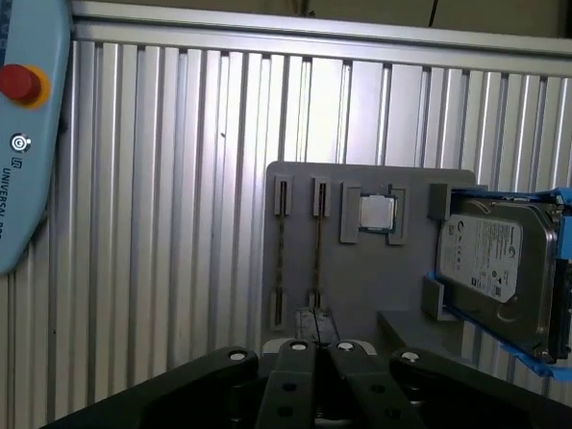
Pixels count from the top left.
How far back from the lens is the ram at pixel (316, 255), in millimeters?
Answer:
368 mm
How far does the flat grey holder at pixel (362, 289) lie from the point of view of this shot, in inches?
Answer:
14.8 in
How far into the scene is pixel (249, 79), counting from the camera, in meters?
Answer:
0.364 m
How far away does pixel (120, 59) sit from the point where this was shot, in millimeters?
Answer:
358 mm
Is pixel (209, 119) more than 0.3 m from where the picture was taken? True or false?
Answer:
True
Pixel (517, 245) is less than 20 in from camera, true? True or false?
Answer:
True
